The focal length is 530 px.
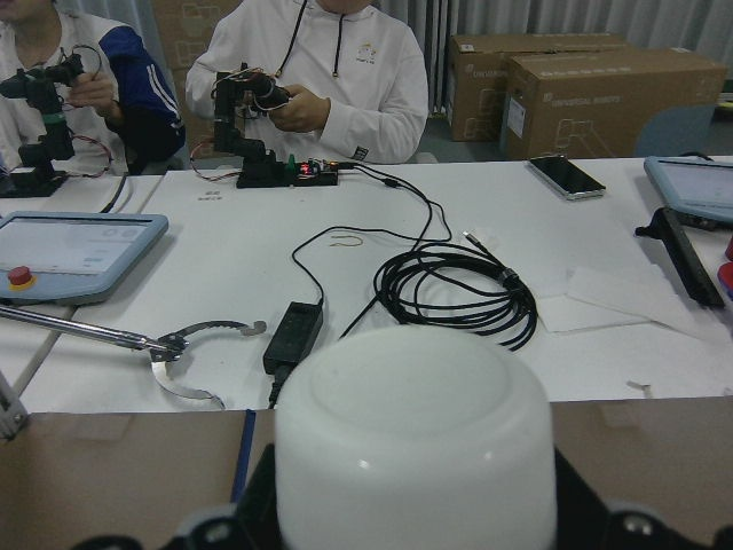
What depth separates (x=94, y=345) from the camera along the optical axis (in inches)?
27.21

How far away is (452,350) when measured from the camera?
0.12 meters

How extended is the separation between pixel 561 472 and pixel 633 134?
2.78m

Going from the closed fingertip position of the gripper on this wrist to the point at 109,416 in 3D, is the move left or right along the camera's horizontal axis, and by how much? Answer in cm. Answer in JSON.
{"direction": "left", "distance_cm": 25.8}

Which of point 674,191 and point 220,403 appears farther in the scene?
point 674,191

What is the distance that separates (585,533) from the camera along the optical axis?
0.372ft

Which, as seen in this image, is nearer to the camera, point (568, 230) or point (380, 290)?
point (380, 290)

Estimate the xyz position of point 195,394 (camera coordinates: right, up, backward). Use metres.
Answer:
(-0.198, -0.137, -0.609)

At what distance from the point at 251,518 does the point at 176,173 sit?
1077 millimetres

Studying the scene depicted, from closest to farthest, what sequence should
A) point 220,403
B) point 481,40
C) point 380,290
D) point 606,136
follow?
point 220,403, point 380,290, point 606,136, point 481,40

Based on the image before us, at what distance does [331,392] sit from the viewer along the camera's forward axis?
11.2cm

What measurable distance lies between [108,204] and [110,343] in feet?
1.36

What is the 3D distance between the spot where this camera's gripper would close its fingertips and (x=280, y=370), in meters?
0.48

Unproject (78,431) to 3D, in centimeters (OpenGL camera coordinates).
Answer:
(-26.9, -14.5, -49.2)

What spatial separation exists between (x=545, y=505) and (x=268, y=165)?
0.98 metres

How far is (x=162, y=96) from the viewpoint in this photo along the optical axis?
137.2 cm

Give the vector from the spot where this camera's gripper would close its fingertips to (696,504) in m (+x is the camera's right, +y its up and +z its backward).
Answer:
(0.252, -0.127, -0.265)

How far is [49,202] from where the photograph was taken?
39.42 inches

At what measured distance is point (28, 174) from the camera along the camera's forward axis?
1.01 m

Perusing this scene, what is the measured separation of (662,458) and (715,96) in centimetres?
260.5

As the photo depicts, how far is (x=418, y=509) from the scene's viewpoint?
9.2 centimetres

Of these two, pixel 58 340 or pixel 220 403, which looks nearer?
pixel 220 403

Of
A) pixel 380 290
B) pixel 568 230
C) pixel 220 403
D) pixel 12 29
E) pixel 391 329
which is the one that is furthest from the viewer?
pixel 12 29

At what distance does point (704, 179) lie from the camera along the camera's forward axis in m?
0.94

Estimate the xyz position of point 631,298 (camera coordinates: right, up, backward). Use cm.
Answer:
(36.6, -3.3, -74.2)

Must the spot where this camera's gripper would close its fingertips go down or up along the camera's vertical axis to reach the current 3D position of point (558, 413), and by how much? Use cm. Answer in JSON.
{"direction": "down", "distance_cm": 7.1}

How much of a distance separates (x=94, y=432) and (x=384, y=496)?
0.49 metres
